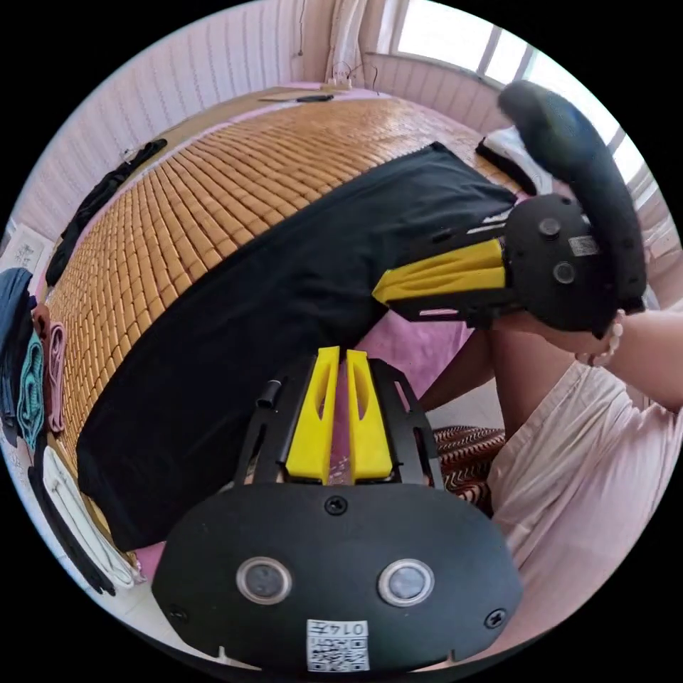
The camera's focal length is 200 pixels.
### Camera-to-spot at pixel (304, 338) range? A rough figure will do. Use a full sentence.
The distance between the lens and the spot at pixel (304, 338) is 188mm.

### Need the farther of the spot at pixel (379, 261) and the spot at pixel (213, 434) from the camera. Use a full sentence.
Ranking the spot at pixel (379, 261) and the spot at pixel (213, 434) by depth, the farther comes out as the spot at pixel (379, 261).

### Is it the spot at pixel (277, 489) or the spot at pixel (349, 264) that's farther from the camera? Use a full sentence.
Given the spot at pixel (277, 489) and the spot at pixel (349, 264), the farther one from the lens is the spot at pixel (349, 264).

